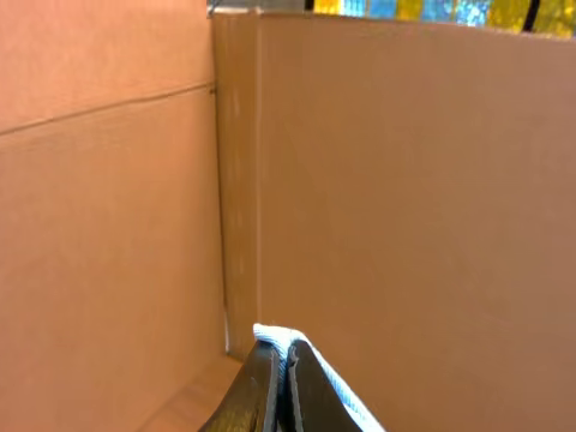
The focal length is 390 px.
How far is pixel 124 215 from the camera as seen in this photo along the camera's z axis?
589 millimetres

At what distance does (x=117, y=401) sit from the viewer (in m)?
0.69

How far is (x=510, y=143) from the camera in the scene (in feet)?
1.58

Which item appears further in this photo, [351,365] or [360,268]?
[351,365]

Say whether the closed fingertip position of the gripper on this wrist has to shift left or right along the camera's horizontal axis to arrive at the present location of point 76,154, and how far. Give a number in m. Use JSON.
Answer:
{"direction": "left", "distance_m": 0.271}

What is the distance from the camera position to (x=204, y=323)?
0.86 metres

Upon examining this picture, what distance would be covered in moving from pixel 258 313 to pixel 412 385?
333 mm

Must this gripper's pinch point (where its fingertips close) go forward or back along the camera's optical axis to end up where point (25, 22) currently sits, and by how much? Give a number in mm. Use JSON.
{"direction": "forward", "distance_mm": 315}

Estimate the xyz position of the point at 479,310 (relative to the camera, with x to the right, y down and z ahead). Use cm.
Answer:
(28.9, 14.2, 58.8)

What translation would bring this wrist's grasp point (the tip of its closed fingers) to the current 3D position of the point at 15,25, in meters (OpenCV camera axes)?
(-0.285, -0.234, 0.308)

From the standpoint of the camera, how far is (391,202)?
1.937 ft

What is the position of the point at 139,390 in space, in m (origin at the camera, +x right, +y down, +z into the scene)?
(-0.282, 0.333, 0.734)

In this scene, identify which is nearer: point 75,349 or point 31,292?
point 31,292

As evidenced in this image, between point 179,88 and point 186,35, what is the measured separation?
3.12 inches

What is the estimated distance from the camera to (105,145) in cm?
52.9

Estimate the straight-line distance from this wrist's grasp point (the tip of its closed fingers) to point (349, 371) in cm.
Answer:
73.7

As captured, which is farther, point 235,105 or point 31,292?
point 235,105

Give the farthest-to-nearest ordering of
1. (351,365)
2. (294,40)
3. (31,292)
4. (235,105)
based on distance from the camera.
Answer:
(351,365) > (235,105) > (294,40) > (31,292)

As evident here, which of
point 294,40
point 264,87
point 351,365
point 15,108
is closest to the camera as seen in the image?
point 15,108

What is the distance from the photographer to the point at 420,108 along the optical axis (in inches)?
20.49

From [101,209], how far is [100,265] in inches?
3.48

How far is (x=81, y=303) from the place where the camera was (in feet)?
1.85

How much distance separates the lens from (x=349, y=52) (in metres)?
0.54

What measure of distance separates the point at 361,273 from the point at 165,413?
510mm

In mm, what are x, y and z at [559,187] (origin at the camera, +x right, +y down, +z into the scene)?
(332, -34, 475)

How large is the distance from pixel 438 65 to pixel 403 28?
0.214 ft

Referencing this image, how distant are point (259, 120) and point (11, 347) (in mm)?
479
